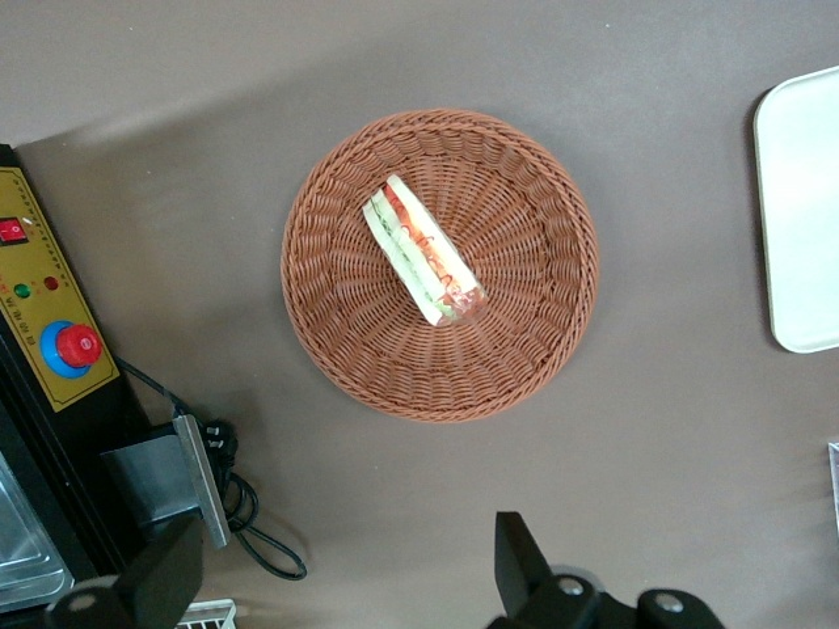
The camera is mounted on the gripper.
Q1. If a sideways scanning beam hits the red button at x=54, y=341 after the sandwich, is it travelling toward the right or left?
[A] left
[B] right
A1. A

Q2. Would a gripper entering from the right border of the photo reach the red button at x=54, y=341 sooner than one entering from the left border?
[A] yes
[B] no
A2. B

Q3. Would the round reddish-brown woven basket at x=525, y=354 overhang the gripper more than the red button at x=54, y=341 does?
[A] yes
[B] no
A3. A

